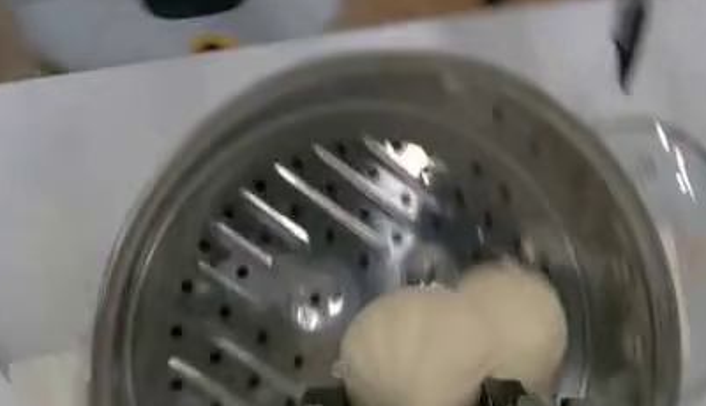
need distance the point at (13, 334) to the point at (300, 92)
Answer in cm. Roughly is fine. Approx. 29 centimeters
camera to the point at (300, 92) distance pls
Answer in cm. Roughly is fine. Approx. 30 centimeters
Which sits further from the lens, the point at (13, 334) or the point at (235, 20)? The point at (235, 20)
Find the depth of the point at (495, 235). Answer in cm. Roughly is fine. Approx. 37 centimeters
